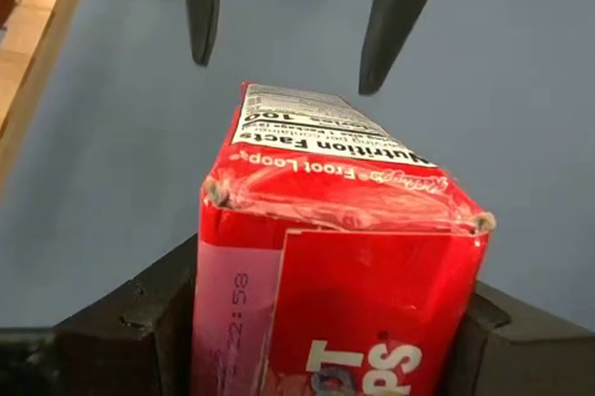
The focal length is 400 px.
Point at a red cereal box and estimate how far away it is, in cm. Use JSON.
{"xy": [344, 232], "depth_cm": 5.8}
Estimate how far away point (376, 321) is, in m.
0.062
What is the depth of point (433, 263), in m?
0.059
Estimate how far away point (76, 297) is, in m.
0.307
